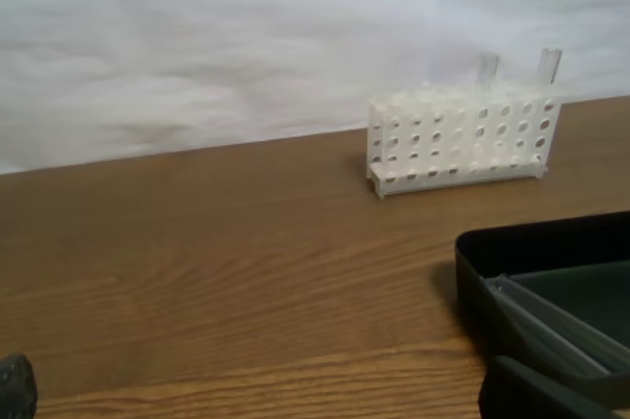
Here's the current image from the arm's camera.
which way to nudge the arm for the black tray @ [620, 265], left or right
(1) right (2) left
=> (1)
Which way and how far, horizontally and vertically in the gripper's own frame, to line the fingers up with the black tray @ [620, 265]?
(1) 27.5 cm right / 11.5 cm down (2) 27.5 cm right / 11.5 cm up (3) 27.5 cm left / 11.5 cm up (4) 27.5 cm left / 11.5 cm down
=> (1)
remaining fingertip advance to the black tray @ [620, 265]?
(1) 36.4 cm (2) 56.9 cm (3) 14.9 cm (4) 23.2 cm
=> (4)
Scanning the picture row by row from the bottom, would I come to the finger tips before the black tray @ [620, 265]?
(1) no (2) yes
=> (2)
